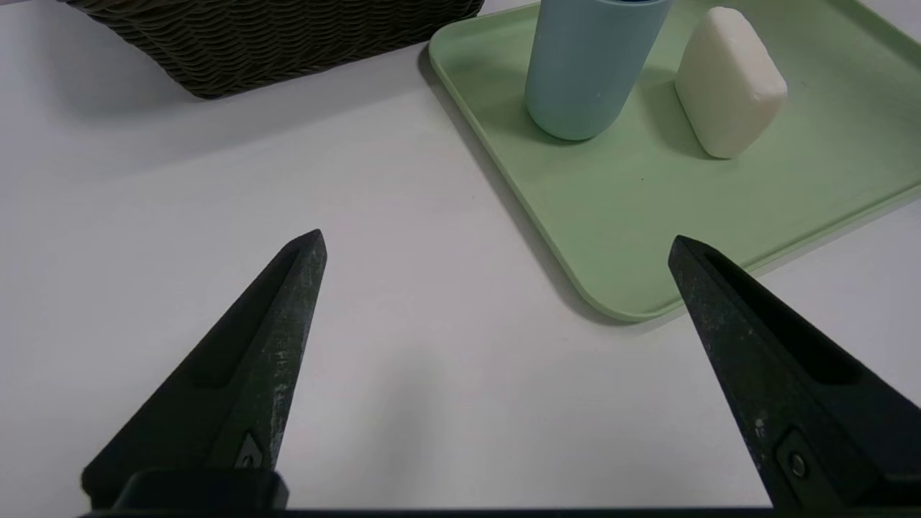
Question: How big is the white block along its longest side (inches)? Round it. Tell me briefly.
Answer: Best guess, 3 inches.

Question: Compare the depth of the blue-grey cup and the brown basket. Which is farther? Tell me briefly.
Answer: The brown basket is deeper.

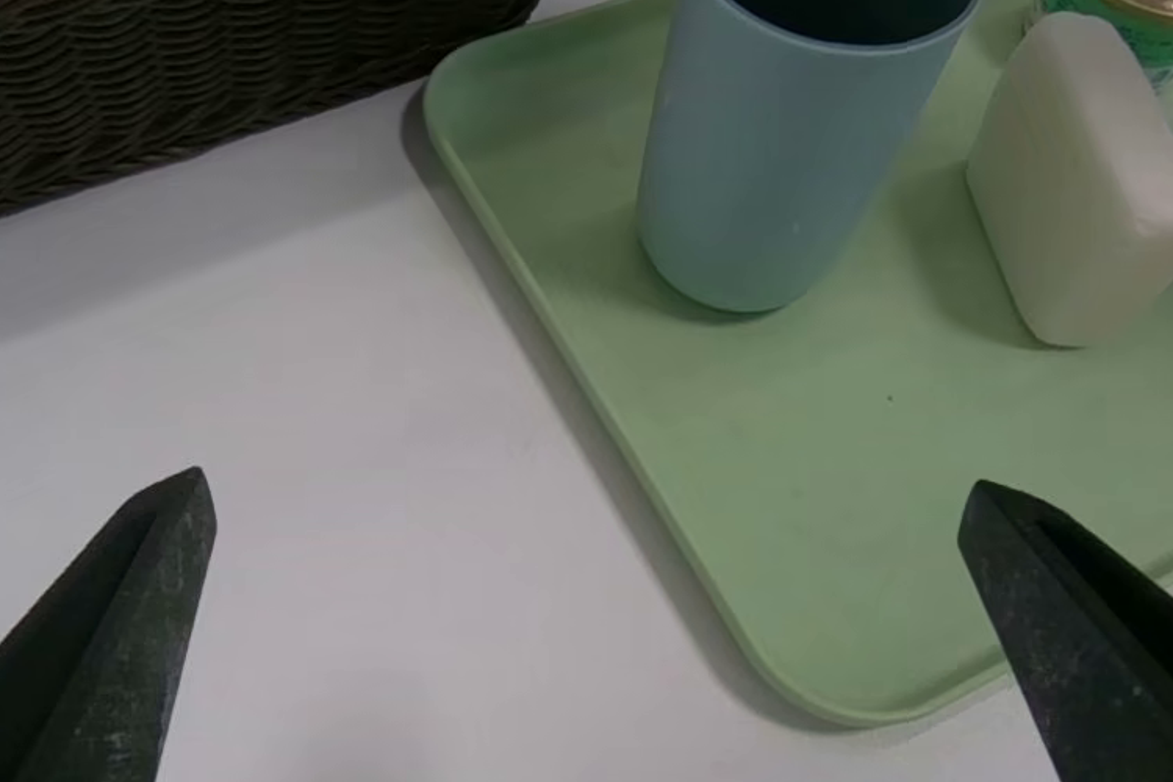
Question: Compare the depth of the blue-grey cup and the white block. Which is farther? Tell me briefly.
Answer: The white block is deeper.

